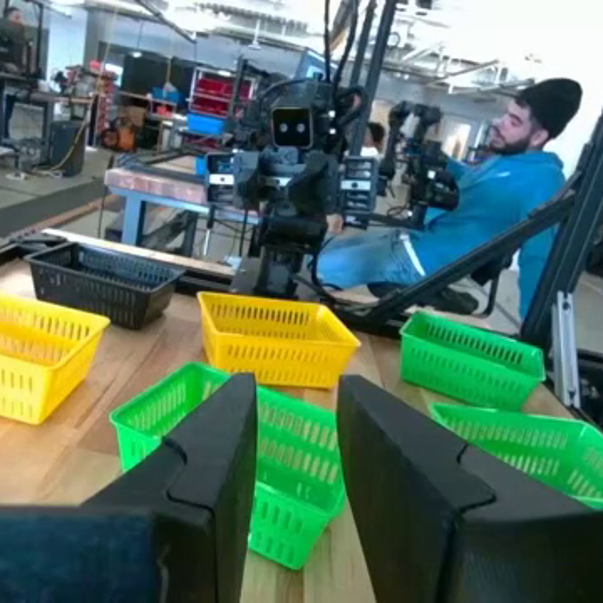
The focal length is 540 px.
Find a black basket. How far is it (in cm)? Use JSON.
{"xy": [116, 285], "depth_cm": 60.6}
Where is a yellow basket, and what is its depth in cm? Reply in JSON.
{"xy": [277, 340], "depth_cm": 52.7}
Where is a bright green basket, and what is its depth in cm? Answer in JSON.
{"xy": [158, 411], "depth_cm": 39.5}
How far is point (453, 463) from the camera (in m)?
0.069
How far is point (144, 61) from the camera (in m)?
3.642
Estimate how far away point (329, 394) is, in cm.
55.9
